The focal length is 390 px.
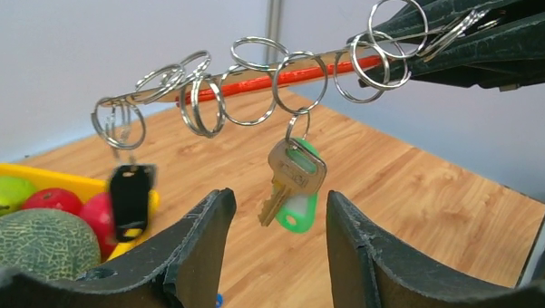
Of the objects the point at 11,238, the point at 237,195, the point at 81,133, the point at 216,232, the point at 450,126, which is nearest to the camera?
the point at 216,232

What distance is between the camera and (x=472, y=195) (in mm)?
693

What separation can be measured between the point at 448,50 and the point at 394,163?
2.102 ft

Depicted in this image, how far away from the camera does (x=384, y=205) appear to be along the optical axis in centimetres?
64.8

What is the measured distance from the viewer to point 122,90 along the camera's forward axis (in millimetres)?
782

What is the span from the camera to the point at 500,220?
0.64 meters

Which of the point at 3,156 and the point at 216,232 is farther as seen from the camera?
the point at 3,156

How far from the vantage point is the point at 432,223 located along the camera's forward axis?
0.62 meters

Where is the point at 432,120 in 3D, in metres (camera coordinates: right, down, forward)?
(0.347, -0.072, 0.845)

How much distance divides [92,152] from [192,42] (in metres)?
0.33

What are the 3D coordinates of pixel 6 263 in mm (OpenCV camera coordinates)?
(-240, 99, 355)

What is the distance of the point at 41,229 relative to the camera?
380mm

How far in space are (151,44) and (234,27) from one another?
0.23 meters

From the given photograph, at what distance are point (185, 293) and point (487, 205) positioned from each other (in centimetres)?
71.4

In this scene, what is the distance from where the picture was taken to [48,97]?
67.7 centimetres

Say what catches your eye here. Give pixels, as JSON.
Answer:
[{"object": "black fob", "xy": [130, 196]}, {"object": "green tag", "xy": [298, 217]}, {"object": "keyring", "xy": [287, 79]}]

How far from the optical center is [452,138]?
831 mm

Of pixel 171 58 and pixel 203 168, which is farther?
pixel 171 58
